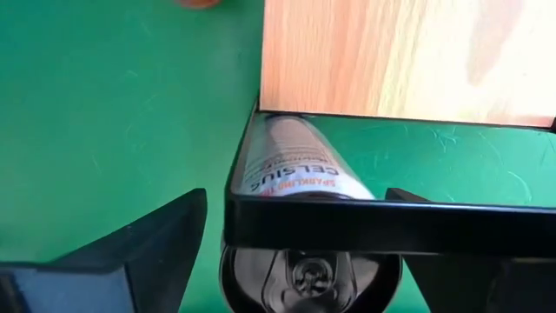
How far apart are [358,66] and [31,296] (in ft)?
0.586

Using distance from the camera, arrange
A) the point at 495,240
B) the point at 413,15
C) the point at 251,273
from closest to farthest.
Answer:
the point at 495,240, the point at 251,273, the point at 413,15

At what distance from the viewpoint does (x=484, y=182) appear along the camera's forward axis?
0.842 feet

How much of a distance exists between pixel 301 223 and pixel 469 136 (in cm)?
24.4

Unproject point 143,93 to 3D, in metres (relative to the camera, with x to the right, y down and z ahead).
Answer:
(-0.105, -0.050, 0.220)

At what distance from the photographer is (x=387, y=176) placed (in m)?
0.251

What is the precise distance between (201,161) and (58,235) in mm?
152

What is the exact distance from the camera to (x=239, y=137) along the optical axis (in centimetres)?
23.5

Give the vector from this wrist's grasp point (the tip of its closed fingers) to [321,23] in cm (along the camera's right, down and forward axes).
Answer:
(1.6, -9.8, 5.9)

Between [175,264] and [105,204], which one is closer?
[175,264]

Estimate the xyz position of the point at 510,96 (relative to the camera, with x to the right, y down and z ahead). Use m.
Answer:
(0.155, -0.040, 0.186)

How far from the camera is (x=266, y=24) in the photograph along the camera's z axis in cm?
16.8

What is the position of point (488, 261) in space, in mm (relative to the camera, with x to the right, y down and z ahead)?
(47, 23, 63)

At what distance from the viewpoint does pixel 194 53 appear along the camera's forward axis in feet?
0.700

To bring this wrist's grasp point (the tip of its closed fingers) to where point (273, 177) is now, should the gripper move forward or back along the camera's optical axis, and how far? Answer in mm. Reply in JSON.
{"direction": "back", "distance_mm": 23}

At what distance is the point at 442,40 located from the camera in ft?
0.569

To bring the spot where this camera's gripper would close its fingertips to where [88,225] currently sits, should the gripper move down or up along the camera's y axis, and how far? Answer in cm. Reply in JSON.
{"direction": "down", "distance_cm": 4.3}

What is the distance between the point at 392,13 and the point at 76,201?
0.938 feet

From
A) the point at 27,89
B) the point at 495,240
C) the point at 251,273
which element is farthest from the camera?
the point at 27,89

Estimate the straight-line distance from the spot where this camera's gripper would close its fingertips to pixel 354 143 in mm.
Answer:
146

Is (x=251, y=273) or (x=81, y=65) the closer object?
(x=251, y=273)

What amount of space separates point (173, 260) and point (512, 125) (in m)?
0.229

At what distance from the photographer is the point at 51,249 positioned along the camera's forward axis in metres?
0.258

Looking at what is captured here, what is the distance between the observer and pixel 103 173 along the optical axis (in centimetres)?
23.8

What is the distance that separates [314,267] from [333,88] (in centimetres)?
12.6

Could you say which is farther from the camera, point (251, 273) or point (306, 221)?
point (251, 273)

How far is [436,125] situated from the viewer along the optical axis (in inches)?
9.43
